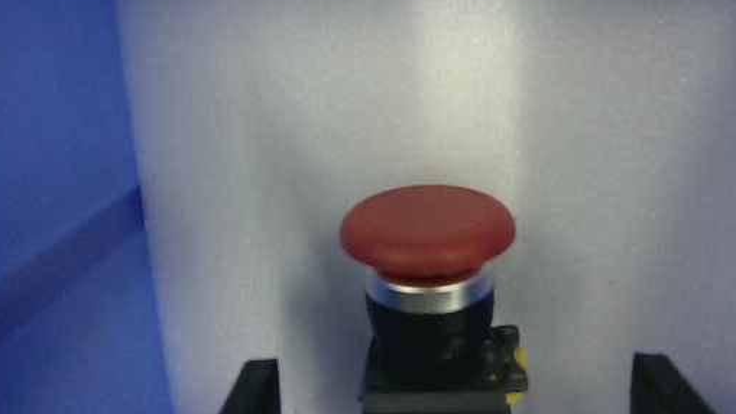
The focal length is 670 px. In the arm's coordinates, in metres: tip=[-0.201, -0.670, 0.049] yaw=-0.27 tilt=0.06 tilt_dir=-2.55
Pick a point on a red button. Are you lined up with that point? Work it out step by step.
Red button: at (428, 233)
Going straight down, the gripper lands at: (452, 381)
Gap right in the picture ≈ -0.005 m
Gap up in the picture ≈ 0.039 m
Picture right, in the arm's axes = (cos(yaw), sin(yaw)) = (cos(-0.27), sin(-0.27)) = (0.964, -0.267)
Picture up, in the arm's axes = (-sin(yaw), cos(yaw)) = (0.267, 0.964)
Move = gap right × picture right + gap up × picture up = -0.005 × (0.964, -0.267) + 0.039 × (0.267, 0.964) = (0.006, 0.039) m
New position = tip + move = (-0.201, -0.670) + (0.006, 0.039) = (-0.195, -0.631) m
Distance to move = √(0.006² + 0.039²) = 0.039 m
Lined up (within 0.02 m)? 0.039 ≥ 0.02, so no
